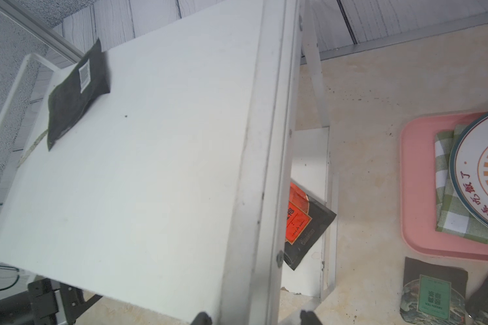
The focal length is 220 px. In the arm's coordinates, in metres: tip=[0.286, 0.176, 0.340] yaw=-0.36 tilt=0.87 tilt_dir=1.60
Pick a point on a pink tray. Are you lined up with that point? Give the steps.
Pink tray: at (429, 242)
Where the gripper would land if lowered straight down: (258, 317)
Gap right in the picture ~ 0.144 m
Gap up in the picture ~ 0.060 m
Picture right, in the arm's axes = (cos(yaw), sin(yaw)) = (cos(-0.36), sin(-0.36)) = (0.936, -0.352)
Picture up, in the arm's axes = (-sin(yaw), cos(yaw)) = (0.352, 0.936)
Move = gap right * picture right + gap up * picture up = 0.144 * (0.936, -0.352) + 0.060 * (0.352, 0.936) = (0.156, 0.005) m
Target = tip + move = (0.286, 0.176) + (0.156, 0.005) = (0.442, 0.181) m
Length of the move = sqrt(0.156**2 + 0.005**2) = 0.156 m
Lined up (within 0.02 m)? 0.156 >= 0.02, so no
